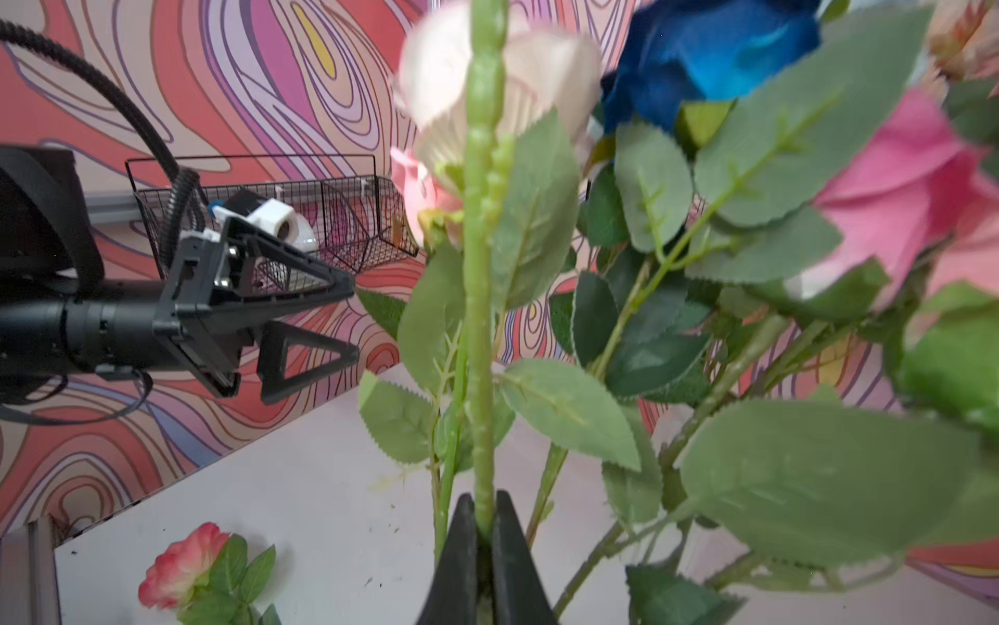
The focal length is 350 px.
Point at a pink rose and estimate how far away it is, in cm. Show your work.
Pixel: (189, 556)
Edges: (163, 553), (198, 578)
Apparent span = √((198 - 163)² + (578 - 553)²) = 43 px
Physical span ≈ 4.4 cm
Distance from the camera = focal length × physical span / apparent span = 350 × 4.4 / 43 = 35.8 cm
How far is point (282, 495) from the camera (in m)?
0.511
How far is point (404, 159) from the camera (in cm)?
14.0
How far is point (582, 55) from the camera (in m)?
0.105
